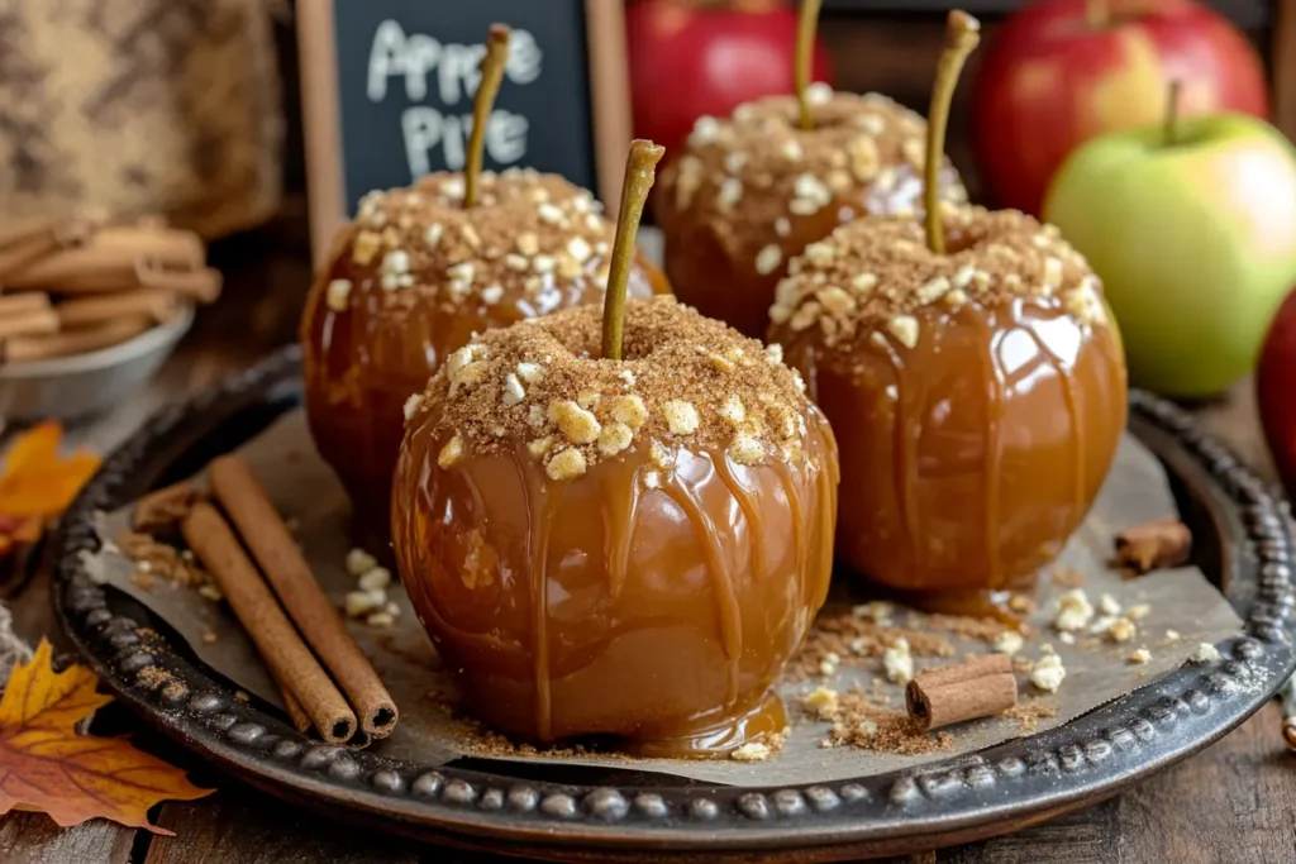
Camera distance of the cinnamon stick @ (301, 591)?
I'd estimate 0.475m.
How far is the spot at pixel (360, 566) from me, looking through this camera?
About 0.503m.
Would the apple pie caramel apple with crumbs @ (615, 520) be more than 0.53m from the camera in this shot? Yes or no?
No.
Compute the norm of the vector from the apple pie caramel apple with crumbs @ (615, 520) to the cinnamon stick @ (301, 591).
Close to 0.089m.
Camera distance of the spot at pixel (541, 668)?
Approximately 0.426m.
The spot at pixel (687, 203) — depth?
Looks like 0.559m.
